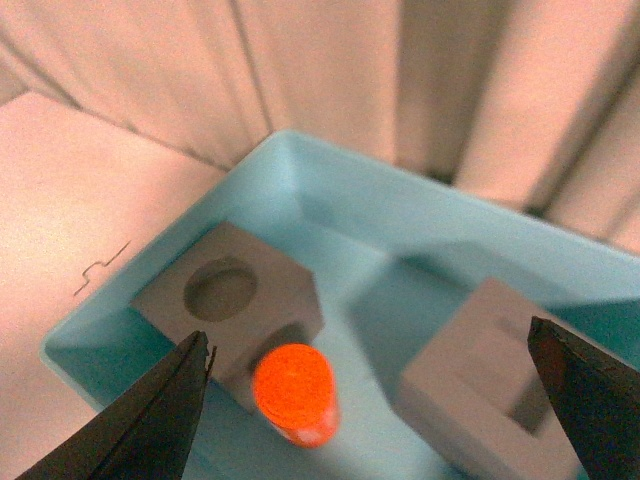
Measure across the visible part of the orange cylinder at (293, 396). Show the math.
Physical span ≈ 4.2 cm
Opposite edges: (256, 403), (335, 390)
Apparent span = sqrt((335 - 256)^2 + (403 - 390)^2) = 80 px
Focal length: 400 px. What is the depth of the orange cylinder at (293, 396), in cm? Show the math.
Depth = focal length * physical span / apparent span = 400 * 4.2 / 80 = 21.0 cm
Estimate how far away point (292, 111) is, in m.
0.313
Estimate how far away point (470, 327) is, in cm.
22.0
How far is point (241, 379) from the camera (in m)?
0.234
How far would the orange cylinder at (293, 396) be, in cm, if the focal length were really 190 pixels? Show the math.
Depth = focal length * physical span / apparent span = 190 * 4.2 / 80 = 10.0 cm
